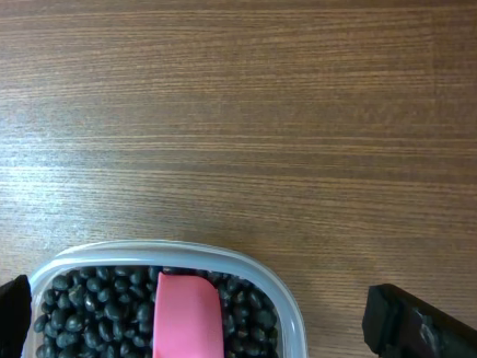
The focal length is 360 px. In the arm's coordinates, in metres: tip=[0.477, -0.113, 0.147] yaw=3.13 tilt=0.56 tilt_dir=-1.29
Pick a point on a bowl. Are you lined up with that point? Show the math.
Bowl: at (166, 253)
Spot straight below the gripper: (234, 256)
Offset right in the image ≈ -0.036 m
Offset up in the image ≈ 0.001 m
Image right, in the arm's axes = (cos(yaw), sin(yaw)) = (cos(3.13), sin(3.13)) = (-1.000, 0.012)
Image up, in the arm's axes = (-sin(yaw), cos(yaw)) = (-0.012, -1.000)
Move = offset right × image right + offset up × image up = -0.036 × (-1.000, 0.012) + 0.001 × (-0.012, -1.000) = (0.036, -0.001) m
Goal = tip + move = (0.477, -0.113) + (0.036, -0.001) = (0.513, -0.114) m
Distance to move = √(0.036² + (-0.001)²) = 0.036 m
Lined up (within 0.02 m)? 0.036 ≥ 0.02, so no
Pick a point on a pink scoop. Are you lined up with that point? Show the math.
Pink scoop: at (188, 335)
Spot straight below the gripper: (234, 256)
Offset right in the image ≈ -0.023 m
Offset up in the image ≈ -0.039 m
Image right, in the arm's axes = (cos(yaw), sin(yaw)) = (cos(3.13), sin(3.13)) = (-1.000, 0.012)
Image up, in the arm's axes = (-sin(yaw), cos(yaw)) = (-0.012, -1.000)
Move = offset right × image right + offset up × image up = -0.023 × (-1.000, 0.012) + (-0.039) × (-0.012, -1.000) = (0.023, 0.039) m
Goal = tip + move = (0.477, -0.113) + (0.023, 0.039) = (0.500, -0.074) m
Distance to move = √(0.023² + 0.039²) = 0.045 m
Lined up (within 0.02 m)? 0.045 ≥ 0.02, so no
